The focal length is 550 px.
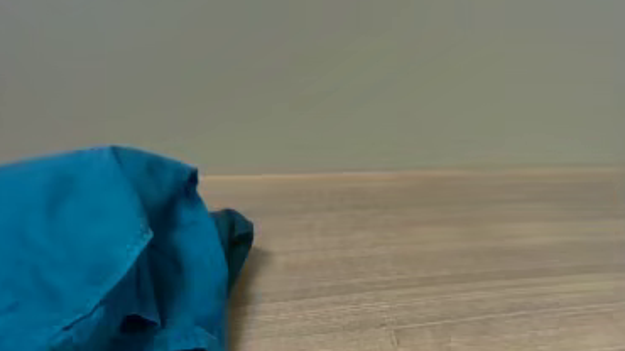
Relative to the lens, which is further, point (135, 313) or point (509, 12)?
point (509, 12)

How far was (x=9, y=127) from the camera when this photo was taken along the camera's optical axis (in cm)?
60.6

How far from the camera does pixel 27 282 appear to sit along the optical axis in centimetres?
29.4

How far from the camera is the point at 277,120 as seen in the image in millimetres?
610

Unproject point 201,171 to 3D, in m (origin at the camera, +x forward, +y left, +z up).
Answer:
(0.630, 0.118, 0.003)

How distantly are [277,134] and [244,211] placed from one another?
11.0cm

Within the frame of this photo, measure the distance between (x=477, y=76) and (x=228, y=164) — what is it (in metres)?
0.290

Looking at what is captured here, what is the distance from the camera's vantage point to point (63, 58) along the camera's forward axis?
1.895 ft

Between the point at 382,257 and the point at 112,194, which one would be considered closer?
the point at 112,194

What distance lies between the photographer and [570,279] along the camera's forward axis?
0.423 meters

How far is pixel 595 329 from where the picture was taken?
36.5 cm

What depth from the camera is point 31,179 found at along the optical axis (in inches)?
15.46

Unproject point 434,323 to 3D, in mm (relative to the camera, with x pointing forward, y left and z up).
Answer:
(382, -88, -107)

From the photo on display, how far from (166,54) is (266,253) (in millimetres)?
234

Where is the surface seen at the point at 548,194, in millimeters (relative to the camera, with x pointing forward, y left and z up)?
(567, -256, -20)

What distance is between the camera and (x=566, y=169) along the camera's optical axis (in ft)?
2.064

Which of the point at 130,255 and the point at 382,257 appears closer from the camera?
the point at 130,255

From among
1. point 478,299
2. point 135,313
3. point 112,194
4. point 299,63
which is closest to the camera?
point 135,313

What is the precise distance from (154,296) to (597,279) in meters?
0.340

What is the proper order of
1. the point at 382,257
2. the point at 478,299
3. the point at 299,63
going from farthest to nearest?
the point at 299,63 → the point at 382,257 → the point at 478,299

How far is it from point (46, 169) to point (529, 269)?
1.218ft

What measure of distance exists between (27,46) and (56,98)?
52mm

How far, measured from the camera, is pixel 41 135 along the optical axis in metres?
0.611
